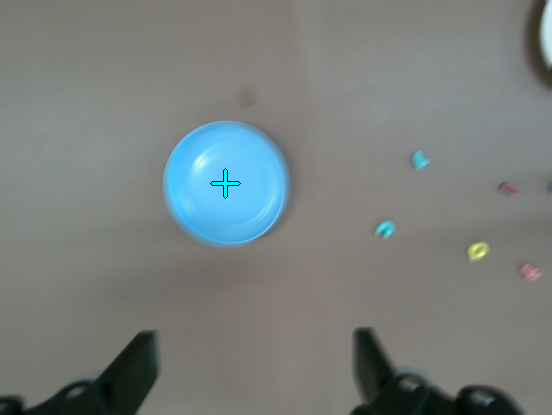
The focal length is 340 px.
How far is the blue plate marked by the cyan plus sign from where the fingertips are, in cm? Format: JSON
{"estimate_cm": 41.3}

